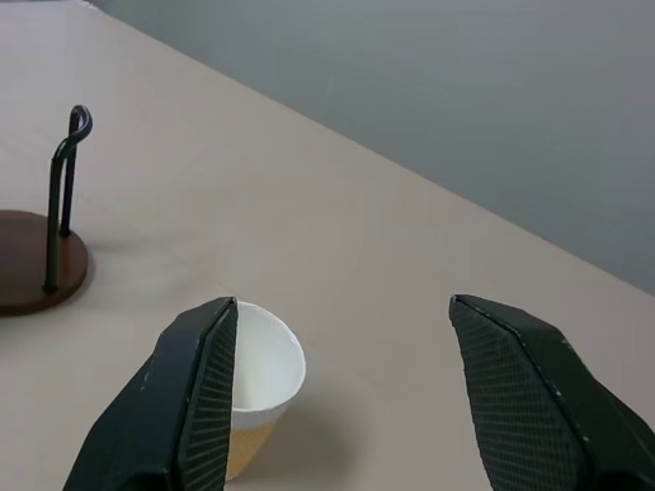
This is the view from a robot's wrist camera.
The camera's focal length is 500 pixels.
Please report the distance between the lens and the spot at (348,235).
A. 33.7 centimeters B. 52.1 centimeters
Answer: B. 52.1 centimeters
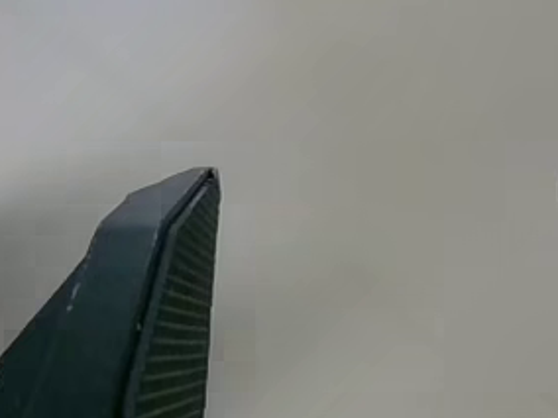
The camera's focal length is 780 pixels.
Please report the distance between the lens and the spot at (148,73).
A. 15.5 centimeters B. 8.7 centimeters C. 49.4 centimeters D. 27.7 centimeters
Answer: C. 49.4 centimeters
